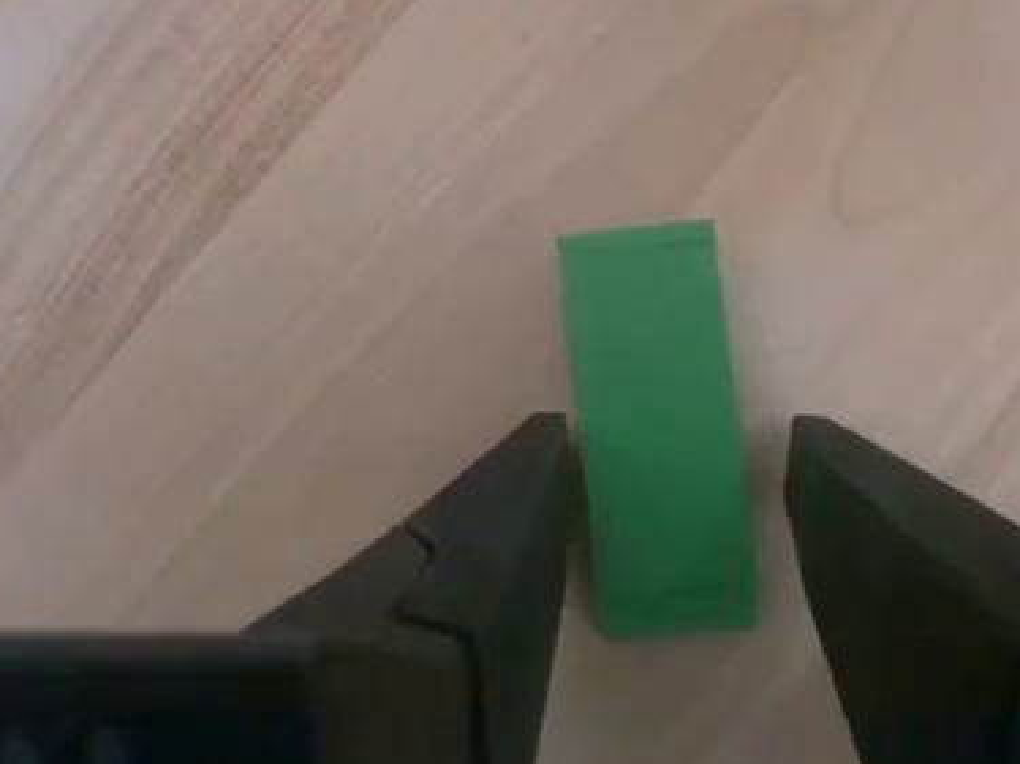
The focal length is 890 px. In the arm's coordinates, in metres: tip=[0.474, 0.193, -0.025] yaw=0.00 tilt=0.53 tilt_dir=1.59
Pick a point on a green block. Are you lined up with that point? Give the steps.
Green block: at (646, 316)
Going straight down, the gripper lands at: (670, 474)
Offset right in the picture ≈ -0.004 m
Offset up in the picture ≈ 0.015 m
Picture right, in the arm's axes = (cos(yaw), sin(yaw)) = (cos(0.00), sin(0.00)) = (1.000, 0.000)
Picture up, in the arm's axes = (-sin(yaw), cos(yaw)) = (0.000, 1.000)
Move = offset right × picture right + offset up × picture up = -0.004 × (1.000, 0.000) + 0.015 × (0.000, 1.000) = (-0.004, 0.015) m
Goal = tip + move = (0.474, 0.193) + (-0.004, 0.015) = (0.470, 0.208) m
Length of the move = √((-0.004)² + 0.015²) = 0.016 m
Lined up (within 0.02 m)? 0.016 < 0.02, so yes
